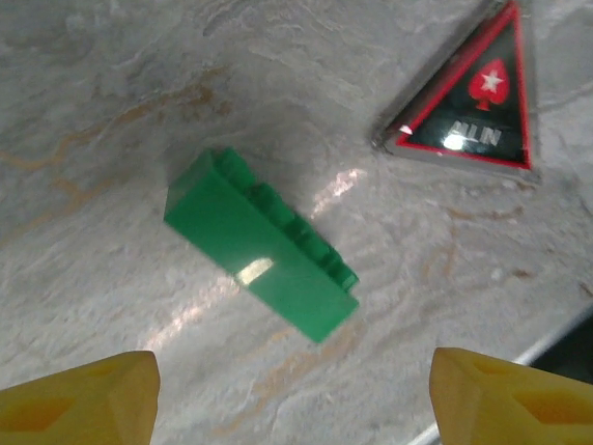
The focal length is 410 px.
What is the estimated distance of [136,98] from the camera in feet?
0.396

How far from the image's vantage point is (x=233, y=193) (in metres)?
0.106

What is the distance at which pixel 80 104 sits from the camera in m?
0.117

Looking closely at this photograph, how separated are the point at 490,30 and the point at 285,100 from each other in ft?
0.233

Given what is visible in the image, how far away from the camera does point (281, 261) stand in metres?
0.117

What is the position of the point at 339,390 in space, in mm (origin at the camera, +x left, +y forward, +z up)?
(-19, 182, -75)

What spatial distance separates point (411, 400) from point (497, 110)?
137mm

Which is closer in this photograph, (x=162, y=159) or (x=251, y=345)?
(x=162, y=159)

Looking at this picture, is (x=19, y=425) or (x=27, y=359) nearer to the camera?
(x=19, y=425)

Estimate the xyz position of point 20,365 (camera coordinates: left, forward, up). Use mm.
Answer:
(99, 142, -51)

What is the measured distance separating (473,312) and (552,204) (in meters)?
0.057

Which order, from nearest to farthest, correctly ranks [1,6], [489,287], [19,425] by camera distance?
[19,425], [1,6], [489,287]

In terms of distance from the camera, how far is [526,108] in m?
0.145

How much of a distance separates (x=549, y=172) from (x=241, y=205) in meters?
0.134

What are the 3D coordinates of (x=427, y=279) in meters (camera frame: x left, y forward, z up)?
(-0.055, 0.172, -0.024)

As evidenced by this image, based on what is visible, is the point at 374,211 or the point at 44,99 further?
the point at 374,211

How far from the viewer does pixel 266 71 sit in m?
0.127

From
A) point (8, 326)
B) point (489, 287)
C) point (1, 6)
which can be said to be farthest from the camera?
point (489, 287)

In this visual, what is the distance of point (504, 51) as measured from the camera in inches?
5.33

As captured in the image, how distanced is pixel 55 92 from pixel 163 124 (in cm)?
3.1

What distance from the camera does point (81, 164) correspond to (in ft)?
0.405

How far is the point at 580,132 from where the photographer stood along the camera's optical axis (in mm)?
164

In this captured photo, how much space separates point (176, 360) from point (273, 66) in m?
0.113
